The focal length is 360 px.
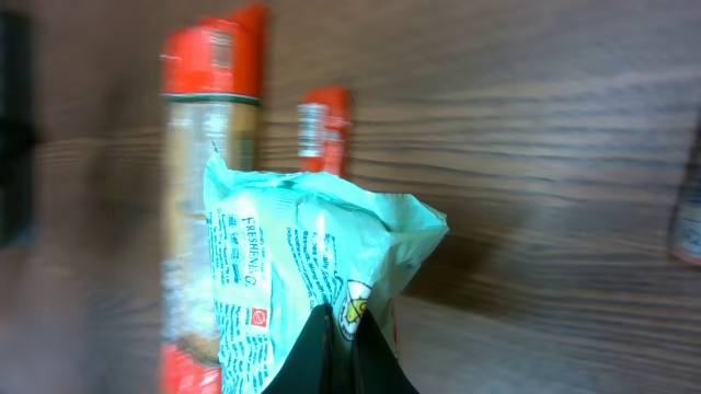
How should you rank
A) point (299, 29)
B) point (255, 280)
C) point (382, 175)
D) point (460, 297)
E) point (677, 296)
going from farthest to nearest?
point (299, 29)
point (382, 175)
point (460, 297)
point (677, 296)
point (255, 280)

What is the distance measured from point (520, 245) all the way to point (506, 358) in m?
0.054

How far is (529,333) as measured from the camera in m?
0.160

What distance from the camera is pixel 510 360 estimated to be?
0.539 ft

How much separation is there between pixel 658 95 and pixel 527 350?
11.8 cm

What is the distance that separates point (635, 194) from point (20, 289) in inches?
29.10

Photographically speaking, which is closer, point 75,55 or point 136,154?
point 136,154

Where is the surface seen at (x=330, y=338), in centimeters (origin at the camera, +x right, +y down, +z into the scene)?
(-0.4, 3.3, 8.1)

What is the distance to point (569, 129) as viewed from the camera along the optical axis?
15.1 cm

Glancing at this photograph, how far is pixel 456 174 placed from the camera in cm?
17.7

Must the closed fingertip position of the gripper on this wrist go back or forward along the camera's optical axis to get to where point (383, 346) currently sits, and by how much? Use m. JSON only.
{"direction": "back", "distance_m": 0.025}

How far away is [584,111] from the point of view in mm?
148

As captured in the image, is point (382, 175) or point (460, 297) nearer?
point (460, 297)

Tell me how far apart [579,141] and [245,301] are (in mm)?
146

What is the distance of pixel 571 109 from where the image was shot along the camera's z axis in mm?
150

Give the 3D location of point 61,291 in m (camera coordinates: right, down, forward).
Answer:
(-0.366, 0.123, 0.450)

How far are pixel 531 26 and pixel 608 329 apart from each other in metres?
0.134

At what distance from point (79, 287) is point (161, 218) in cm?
20.1

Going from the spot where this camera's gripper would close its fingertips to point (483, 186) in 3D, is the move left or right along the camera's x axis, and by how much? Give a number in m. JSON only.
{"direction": "right", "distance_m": 0.065}

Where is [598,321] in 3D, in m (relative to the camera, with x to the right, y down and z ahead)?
(0.104, 0.052, 0.146)

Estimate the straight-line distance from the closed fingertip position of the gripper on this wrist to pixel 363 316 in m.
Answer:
0.012

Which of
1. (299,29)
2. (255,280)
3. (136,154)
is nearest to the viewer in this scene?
(255,280)

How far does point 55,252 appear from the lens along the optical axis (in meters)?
0.460

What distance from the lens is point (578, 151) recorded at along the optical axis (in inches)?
5.87

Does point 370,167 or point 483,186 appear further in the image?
point 370,167

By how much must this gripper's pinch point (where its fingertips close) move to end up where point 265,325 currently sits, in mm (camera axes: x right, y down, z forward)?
(-24, 4, 10)

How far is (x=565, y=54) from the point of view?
0.496ft
